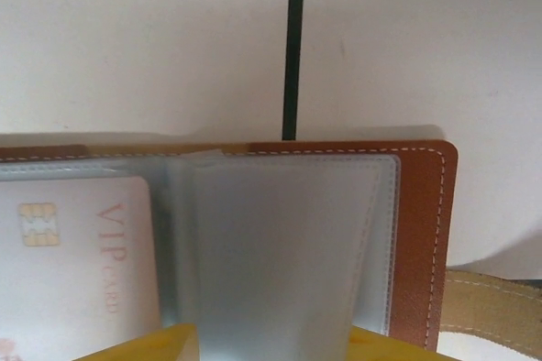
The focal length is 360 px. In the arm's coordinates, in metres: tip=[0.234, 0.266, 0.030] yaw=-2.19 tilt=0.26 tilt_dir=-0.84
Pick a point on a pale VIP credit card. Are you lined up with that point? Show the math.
Pale VIP credit card: at (56, 260)
Where the gripper would land: (256, 342)
Gap right in the picture ~ -0.052 m
Gap up in the picture ~ 0.021 m
Picture right, in the arm's axes = (cos(yaw), sin(yaw)) = (cos(-2.19), sin(-2.19)) = (-0.580, -0.814)
Picture up, in the arm's axes = (-sin(yaw), cos(yaw)) = (0.814, -0.580)
Move = gap right * picture right + gap up * picture up = -0.052 * (-0.580, -0.814) + 0.021 * (0.814, -0.580) = (0.047, 0.030) m
New position = tip + move = (0.234, 0.266) + (0.047, 0.030) = (0.281, 0.296) m
Distance to move = sqrt(0.047**2 + 0.030**2) = 0.056 m
Lined up (within 0.02 m)? 0.056 >= 0.02, so no
